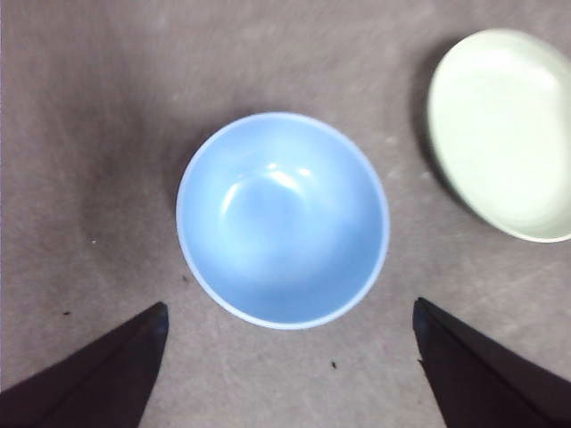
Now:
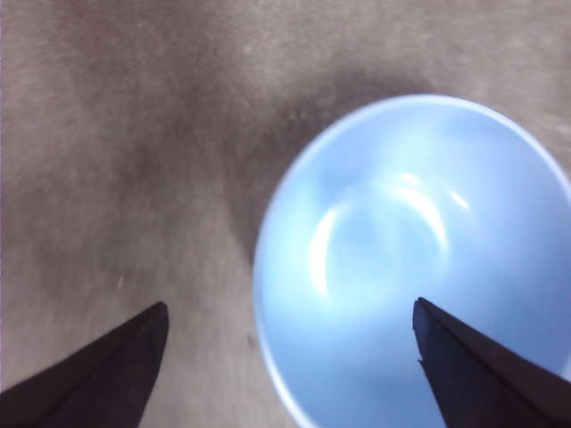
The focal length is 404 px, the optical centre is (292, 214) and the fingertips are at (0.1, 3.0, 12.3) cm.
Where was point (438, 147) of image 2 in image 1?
[291, 145]
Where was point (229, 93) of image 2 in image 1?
[164, 122]
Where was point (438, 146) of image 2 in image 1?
[293, 145]
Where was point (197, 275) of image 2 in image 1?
[146, 236]
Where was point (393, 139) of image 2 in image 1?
[262, 141]
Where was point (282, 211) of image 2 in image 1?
[193, 189]
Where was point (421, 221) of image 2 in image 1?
[290, 191]
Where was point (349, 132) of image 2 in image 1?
[230, 136]
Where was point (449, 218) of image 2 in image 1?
[307, 189]
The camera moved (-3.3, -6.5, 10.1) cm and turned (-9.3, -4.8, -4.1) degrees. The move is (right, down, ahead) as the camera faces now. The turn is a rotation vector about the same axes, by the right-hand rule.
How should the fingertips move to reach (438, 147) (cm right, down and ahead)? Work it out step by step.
Same point in image 1: (291, 145)
Lens distortion: small
With the camera's turn undone = (291, 145) rotated by (9.3, 4.8, 4.1) degrees = (333, 76)
Disparity in x = 333 - 438 = -105 px
Pixels from centre = 333 - 292 = 41 px
Depth = (focal length * move right - pixels from centre * move ahead) / disparity = (404 * (-3.3) - 41 * 10.1) / (-105) = (-1333.2 - 414.1) / (-105) = -1747.3 / (-105) = 16.6 cm
Right of the camera = (x - centre x) * depth / focal length = (438 - 292) * 16.6 / 404 = 6.0 cm
Down from the camera = (y - centre y) * depth / focal length = (147 - 214) * 16.6 / 404 = -2.8 cm
From the fingertips = (right, down, depth) - fingertips = (6.0, -2.8, 16.6) - (0.1, 3.0, 12.3) = (5.9, -5.8, 4.3) cm
If I closed now, would that point be between the fingertips? no
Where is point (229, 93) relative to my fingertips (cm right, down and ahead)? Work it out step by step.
Same point in image 1: (164, 122)
Lens distortion: small
With the camera's turn undone = (164, 122) rotated by (9.3, 4.8, 4.1) degrees = (204, 45)
Disparity in y = 45 - 93 = -48 px
Pixels from centre = 45 - 214 = -169 px
Depth = (focal length * move down - pixels from centre * move ahead) / disparity = (404 * (-6.5) - (-169) * 10.1) / (-48) = (-2626 - (-1706.9)) / (-48) = -919.1 / (-48) = 19.1 cm
Right of the camera = (x - centre x) * depth / focal length = (229 - 292) * 19.1 / 404 = -3.0 cm
Down from the camera = (y - centre y) * depth / focal length = (93 - 214) * 19.1 / 404 = -5.7 cm
From the fingertips = (right, down, depth) - fingertips = (-3.0, -5.7, 19.1) - (0.1, 3.0, 12.3) = (-3.1, -8.7, 6.8) cm
If I closed now, would that point be between the fingertips? no
